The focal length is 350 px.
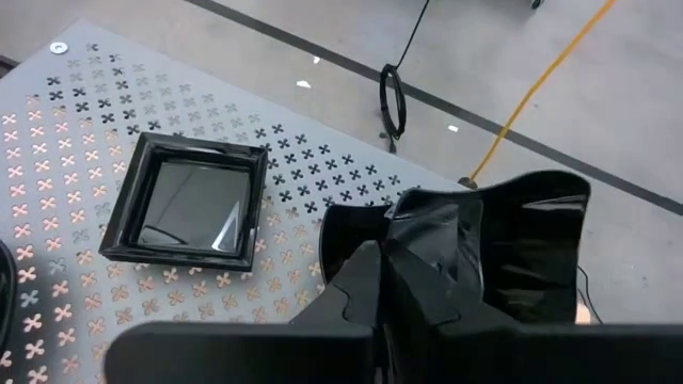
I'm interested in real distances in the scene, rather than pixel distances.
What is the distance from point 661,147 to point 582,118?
471mm

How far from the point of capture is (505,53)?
1936 millimetres

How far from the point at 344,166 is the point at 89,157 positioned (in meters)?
0.141

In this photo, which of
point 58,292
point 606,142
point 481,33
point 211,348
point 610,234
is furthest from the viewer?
point 481,33

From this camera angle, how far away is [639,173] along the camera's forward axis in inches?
68.08

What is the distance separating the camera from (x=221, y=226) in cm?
16.7

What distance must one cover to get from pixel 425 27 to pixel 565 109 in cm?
87.3

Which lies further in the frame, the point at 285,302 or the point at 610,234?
the point at 610,234

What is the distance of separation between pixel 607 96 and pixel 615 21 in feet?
2.574

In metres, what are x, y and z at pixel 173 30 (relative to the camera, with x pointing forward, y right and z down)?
(1.523, -0.754, -0.727)

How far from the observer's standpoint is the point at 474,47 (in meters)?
1.903

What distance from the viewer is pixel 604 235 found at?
150.8 cm

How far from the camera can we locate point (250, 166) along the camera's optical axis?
7.12 inches

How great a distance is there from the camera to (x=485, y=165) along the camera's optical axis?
153.8 cm

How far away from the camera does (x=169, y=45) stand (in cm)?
148.0

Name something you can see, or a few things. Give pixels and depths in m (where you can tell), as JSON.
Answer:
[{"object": "black plate", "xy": [502, 251]}, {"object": "square plate", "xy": [192, 200], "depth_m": 0.170}]

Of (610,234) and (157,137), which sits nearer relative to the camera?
(157,137)

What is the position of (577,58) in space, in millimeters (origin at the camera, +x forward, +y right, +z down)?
(2059, 1416, -817)
